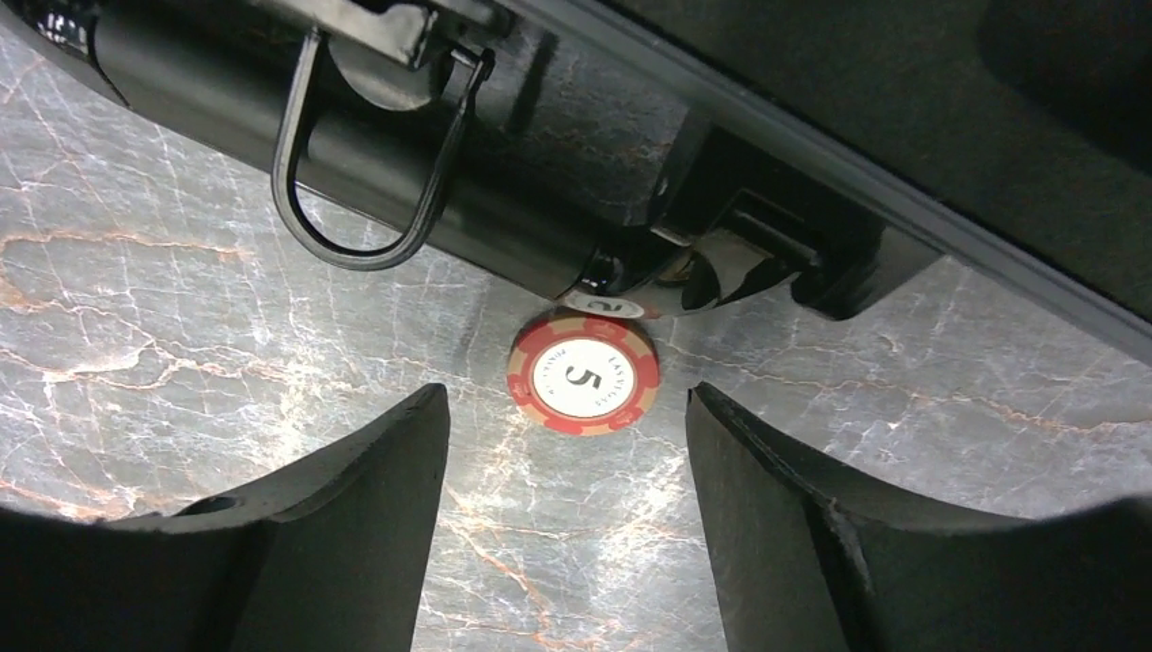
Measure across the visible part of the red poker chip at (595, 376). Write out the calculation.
Physical size ~ 3.9 cm
Endpoints: (510, 363), (656, 387)
Apparent size = sqrt((656 - 510)**2 + (387 - 363)**2) = 148 px
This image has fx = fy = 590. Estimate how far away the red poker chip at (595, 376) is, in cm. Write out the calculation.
Distance from the camera = focal length * physical size / apparent size = 590 * 3.9 / 148 = 15.5 cm
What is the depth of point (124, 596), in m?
0.046
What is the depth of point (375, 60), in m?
0.089
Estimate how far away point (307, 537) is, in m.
0.070
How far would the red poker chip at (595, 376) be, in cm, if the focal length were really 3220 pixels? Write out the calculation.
Distance from the camera = focal length * physical size / apparent size = 3220 * 3.9 / 148 = 84.9 cm
